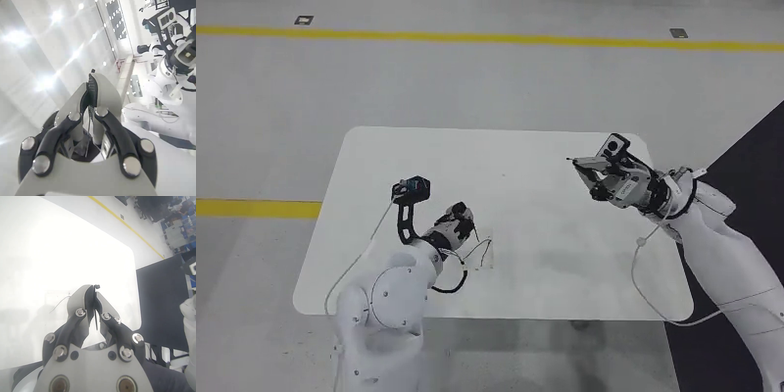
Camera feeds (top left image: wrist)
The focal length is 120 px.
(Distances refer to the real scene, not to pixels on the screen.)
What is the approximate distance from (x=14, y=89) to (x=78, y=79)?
2304mm

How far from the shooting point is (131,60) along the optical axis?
667.7 centimetres

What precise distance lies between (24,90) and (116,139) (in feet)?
10.71

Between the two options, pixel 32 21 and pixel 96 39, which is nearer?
pixel 32 21

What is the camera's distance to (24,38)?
8.886ft

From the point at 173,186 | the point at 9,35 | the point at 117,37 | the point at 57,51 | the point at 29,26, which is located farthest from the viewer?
the point at 117,37

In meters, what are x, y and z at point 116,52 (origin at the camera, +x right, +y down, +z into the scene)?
(1.184, -2.645, 7.077)

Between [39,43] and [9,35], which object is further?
[39,43]

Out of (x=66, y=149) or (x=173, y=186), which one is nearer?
(x=66, y=149)

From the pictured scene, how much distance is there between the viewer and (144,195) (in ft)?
0.18

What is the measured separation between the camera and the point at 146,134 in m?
0.49

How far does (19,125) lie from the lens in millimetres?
2822

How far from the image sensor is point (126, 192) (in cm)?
5.7

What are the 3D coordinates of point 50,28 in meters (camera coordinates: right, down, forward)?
(-1.379, -2.079, 3.307)

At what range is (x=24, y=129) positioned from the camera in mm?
2911

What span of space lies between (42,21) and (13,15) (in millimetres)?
804

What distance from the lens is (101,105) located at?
0.332ft

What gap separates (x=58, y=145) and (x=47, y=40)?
12.741 feet

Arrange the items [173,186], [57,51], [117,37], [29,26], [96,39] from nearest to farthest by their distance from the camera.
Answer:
[173,186] < [29,26] < [57,51] < [96,39] < [117,37]

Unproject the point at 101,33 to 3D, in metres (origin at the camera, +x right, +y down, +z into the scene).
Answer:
(0.284, -3.196, 5.781)

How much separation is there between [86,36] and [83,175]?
5429 mm

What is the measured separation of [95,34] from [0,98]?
4.62m

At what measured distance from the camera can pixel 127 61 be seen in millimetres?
6720
